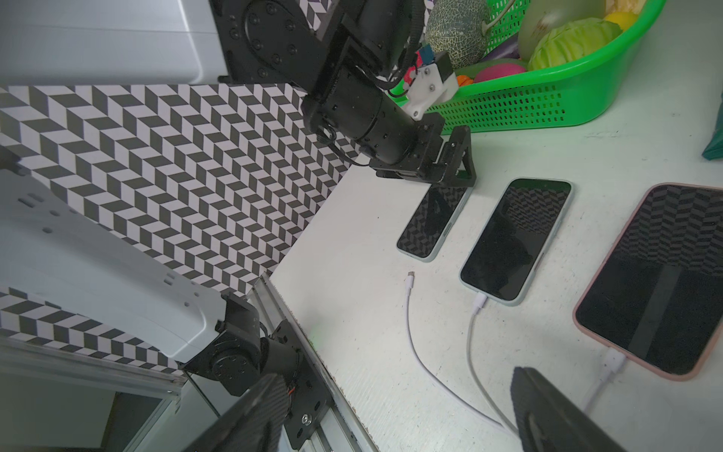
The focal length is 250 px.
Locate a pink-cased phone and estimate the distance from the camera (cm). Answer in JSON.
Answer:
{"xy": [658, 281], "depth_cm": 19.5}

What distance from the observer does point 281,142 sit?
570mm

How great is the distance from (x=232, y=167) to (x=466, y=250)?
48.9cm

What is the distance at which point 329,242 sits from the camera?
0.516 m

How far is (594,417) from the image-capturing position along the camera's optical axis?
0.605 ft

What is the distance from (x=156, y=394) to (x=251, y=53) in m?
0.657

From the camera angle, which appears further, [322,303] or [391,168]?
[322,303]

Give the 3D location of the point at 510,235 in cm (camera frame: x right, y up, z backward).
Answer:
(15.4, -0.2, -28.6)

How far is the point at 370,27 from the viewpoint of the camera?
20.8 cm

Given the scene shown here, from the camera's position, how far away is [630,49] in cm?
24.9

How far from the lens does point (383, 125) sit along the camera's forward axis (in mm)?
261

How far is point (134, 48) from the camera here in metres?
0.157

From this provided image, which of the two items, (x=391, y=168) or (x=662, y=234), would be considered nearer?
(x=662, y=234)

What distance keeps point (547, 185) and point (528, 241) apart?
0.220ft

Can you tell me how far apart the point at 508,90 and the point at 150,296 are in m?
0.439

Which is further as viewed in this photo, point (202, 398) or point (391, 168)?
point (202, 398)

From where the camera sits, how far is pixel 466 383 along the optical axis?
0.801 feet

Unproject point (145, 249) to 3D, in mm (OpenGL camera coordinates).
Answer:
(-445, -31, -492)
